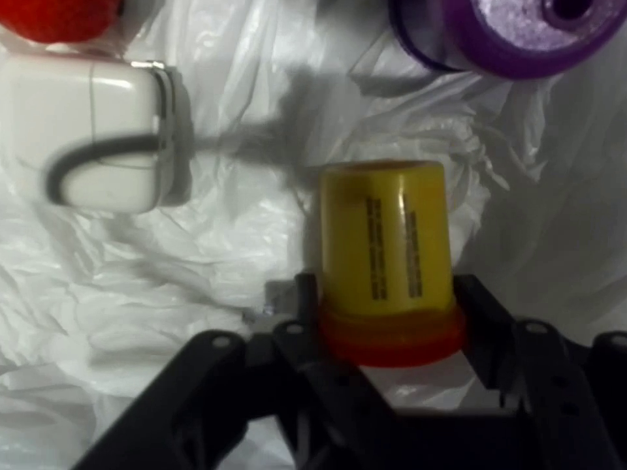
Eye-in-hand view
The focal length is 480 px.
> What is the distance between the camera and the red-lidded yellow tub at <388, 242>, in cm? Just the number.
13.4
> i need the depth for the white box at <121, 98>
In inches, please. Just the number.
5.3
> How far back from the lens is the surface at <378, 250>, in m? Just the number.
0.135
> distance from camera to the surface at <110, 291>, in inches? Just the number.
7.1
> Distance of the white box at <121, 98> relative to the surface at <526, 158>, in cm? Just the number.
13.5
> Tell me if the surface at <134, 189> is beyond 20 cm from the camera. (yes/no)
No
